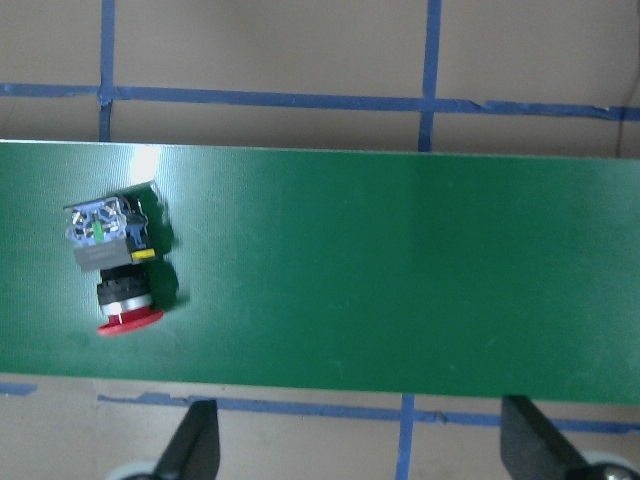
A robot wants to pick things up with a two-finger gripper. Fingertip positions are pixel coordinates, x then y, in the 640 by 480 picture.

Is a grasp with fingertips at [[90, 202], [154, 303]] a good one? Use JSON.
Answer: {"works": false, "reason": "too_narrow"}

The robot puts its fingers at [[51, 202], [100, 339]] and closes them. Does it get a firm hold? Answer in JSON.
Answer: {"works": false, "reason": "slips"}

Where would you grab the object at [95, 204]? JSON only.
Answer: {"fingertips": [[76, 287], [168, 217]]}

